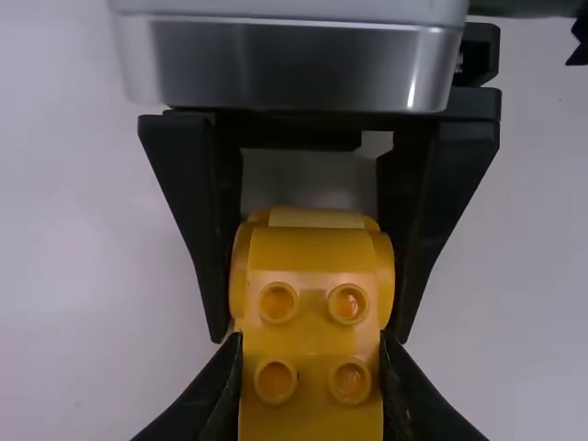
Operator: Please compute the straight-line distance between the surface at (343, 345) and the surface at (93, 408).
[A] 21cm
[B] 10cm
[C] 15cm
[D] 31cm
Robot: B
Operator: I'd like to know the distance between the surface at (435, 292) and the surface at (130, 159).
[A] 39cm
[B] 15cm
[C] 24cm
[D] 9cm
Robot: B
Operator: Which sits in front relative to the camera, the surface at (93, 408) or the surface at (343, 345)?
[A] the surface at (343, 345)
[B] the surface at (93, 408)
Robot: A
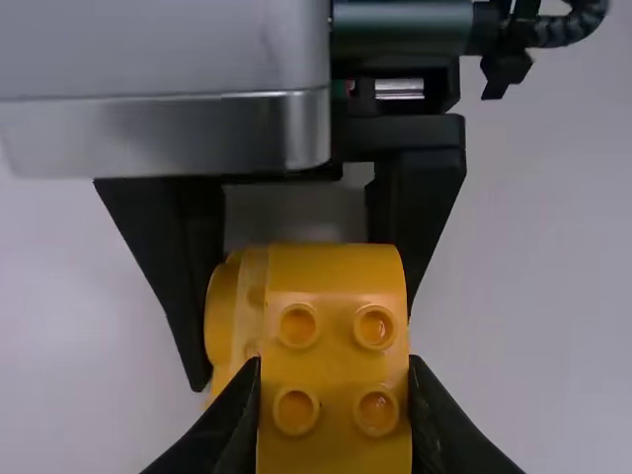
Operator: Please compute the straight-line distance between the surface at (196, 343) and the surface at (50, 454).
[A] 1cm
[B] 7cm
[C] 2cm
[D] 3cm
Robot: B
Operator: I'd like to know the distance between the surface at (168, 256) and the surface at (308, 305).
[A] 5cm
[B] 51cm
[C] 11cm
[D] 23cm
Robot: A
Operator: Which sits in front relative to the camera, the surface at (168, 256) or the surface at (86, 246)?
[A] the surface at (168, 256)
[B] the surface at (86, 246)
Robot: A
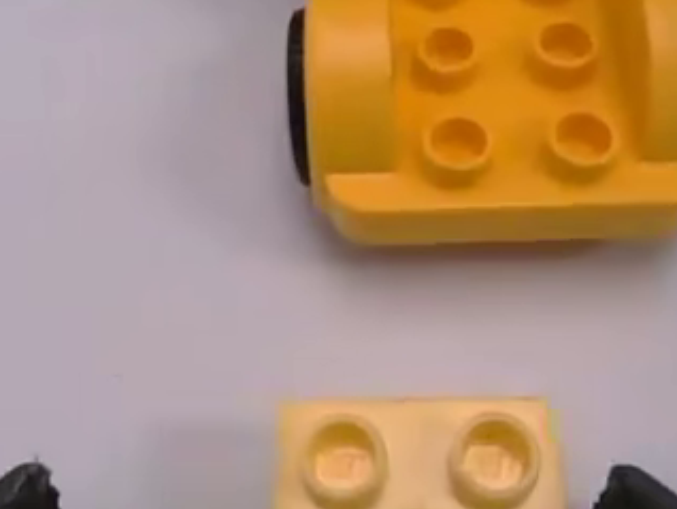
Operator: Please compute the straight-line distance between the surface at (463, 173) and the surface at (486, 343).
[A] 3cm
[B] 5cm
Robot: A
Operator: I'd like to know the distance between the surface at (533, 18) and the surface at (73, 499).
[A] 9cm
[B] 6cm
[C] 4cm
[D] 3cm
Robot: A
